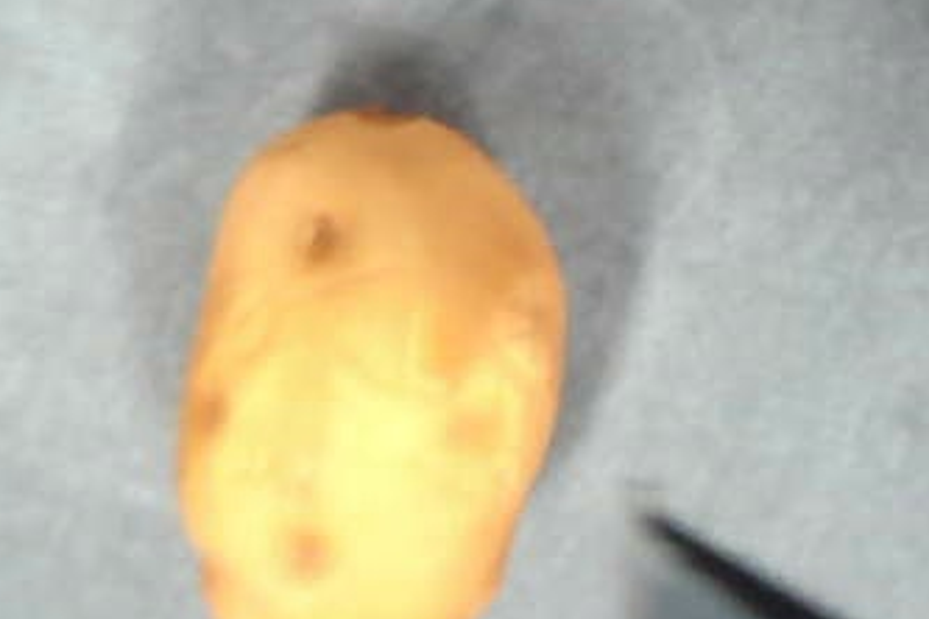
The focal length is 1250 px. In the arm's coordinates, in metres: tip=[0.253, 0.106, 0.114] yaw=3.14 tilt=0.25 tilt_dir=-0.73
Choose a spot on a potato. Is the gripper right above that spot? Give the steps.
Potato: at (375, 372)
Going straight down, the gripper lands at: (356, 391)
Offset right in the picture ≈ 0.002 m
Offset up in the picture ≈ 0.003 m
Picture right, in the arm's axes = (cos(yaw), sin(yaw)) = (cos(3.14), sin(3.14)) = (-1.000, 0.002)
Picture up, in the arm's axes = (-sin(yaw), cos(yaw)) = (-0.002, -1.000)
Move = offset right · picture right + offset up · picture up = 0.002 · (-1.000, 0.002) + 0.003 · (-0.002, -1.000) = (-0.002, -0.003) m
New position = tip + move = (0.253, 0.106) + (-0.002, -0.003) = (0.251, 0.103) m
Length of the move = √((-0.002)² + (-0.003)²) = 0.004 m
Lined up (within 0.02 m)? 0.004 < 0.02, so yes
